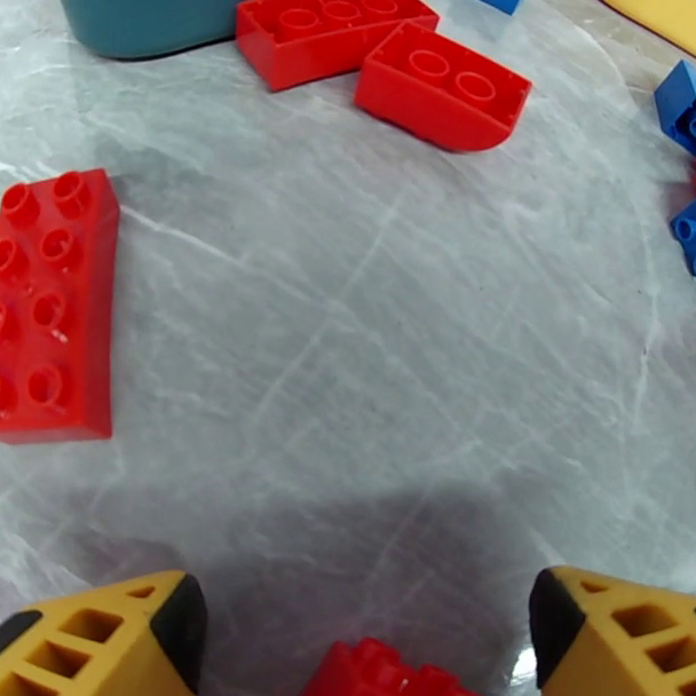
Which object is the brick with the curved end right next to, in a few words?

Another red brick

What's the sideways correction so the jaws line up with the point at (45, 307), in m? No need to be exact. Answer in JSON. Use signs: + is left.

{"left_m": 0.07}

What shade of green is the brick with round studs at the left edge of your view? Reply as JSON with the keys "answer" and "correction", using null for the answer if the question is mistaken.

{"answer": null, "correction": "The brick at the left edge is red, not green."}

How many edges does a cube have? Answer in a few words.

Twelve edges

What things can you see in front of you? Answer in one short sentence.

I can see red and blue toy bricks, part of a teal object, something yellow in a corner and my yellow gripper fingers on a grey marbled surface.

